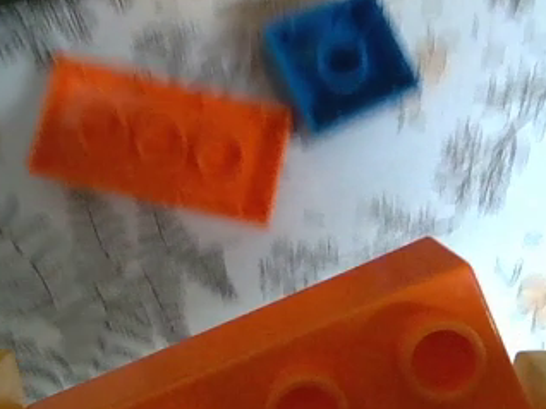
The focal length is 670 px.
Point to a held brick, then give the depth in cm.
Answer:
(284, 390), 7.6 cm

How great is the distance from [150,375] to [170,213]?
0.103 meters

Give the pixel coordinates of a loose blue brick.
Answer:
[339, 62]

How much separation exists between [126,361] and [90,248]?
0.032 m

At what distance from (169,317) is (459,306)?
0.119 m

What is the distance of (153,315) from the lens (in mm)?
183

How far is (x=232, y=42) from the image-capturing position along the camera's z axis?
0.189 metres

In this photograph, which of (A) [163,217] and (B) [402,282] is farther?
(A) [163,217]

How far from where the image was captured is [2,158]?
18.1 cm

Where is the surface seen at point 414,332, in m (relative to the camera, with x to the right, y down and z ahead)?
(0.016, 0.014, 0.076)

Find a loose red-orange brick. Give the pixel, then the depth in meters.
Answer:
(160,141), 0.175 meters

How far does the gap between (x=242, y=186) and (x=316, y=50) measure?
0.133ft

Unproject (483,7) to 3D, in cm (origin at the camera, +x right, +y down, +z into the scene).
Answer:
(6.3, -5.9, 19.8)

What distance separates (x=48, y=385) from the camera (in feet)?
0.588

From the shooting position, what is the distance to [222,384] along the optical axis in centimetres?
7.7

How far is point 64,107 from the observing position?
0.563ft

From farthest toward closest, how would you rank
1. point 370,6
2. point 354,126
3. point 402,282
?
point 354,126, point 370,6, point 402,282

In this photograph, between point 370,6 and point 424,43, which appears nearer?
point 370,6

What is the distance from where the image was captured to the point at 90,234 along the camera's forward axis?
0.598 feet

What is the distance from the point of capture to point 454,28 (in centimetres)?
19.7
